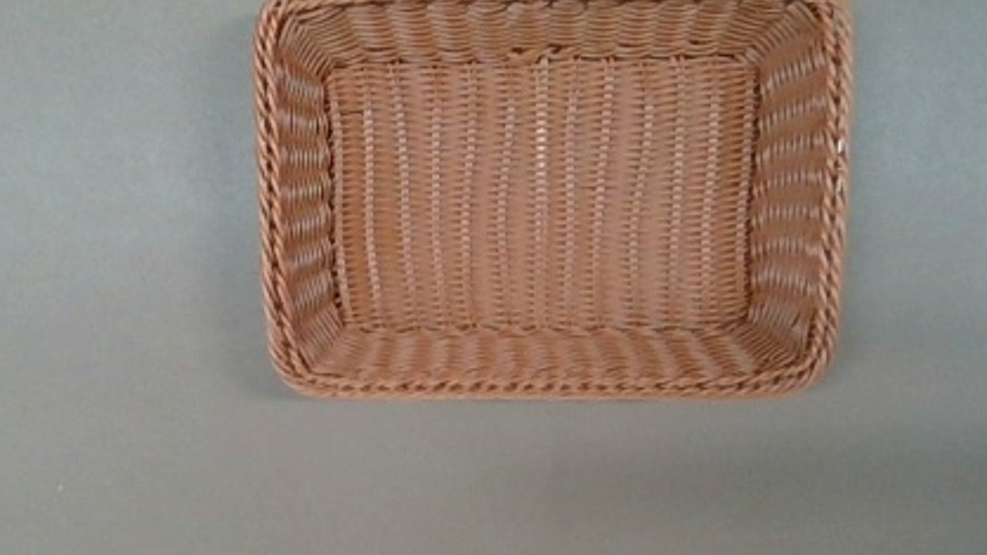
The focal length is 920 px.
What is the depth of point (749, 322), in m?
0.596
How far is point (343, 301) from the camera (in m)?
0.609
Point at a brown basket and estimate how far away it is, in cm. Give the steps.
Location: (544, 185)
Edges: (260, 184), (846, 184)
Size in the image = 846 - 260 = 586 px
Physical size ~ 34.2 cm
Distance = focal length * physical size / size in the image = 920 * 34.2 / 586 = 53.7 cm
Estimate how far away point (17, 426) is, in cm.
63.6
